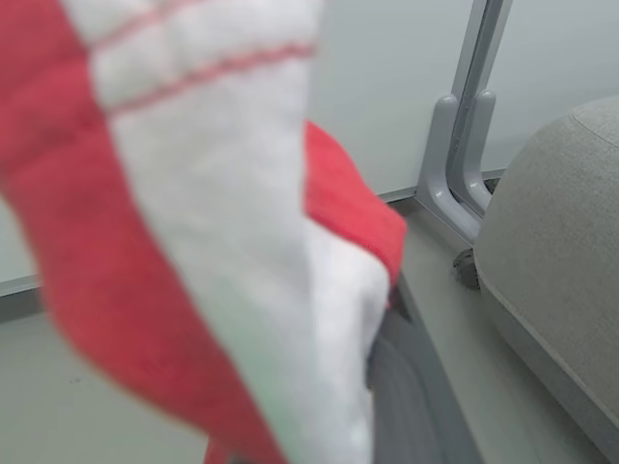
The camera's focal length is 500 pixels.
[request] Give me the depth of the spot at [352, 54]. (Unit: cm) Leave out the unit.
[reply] 61.5
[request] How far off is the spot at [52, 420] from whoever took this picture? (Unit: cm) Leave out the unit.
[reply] 56.5
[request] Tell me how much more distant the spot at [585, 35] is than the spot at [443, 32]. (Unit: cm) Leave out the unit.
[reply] 11.4
